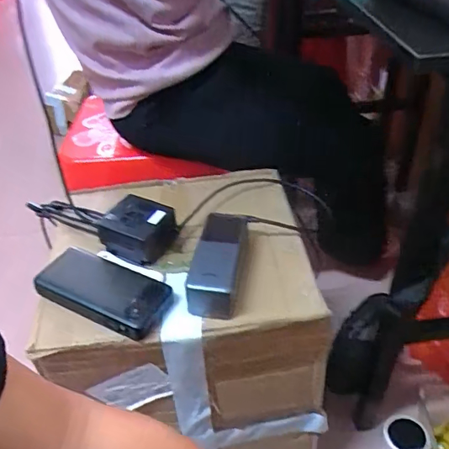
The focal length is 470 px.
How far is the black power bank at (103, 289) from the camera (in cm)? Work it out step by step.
Edge pixels: (44, 267), (161, 319)
Physical span ≈ 15.0 cm
Span in the image = √((161 - 44)² + (319 - 267)²) = 128 px
Depth = focal length · physical span / span in the image = 470 · 15.0 / 128 = 55.1 cm
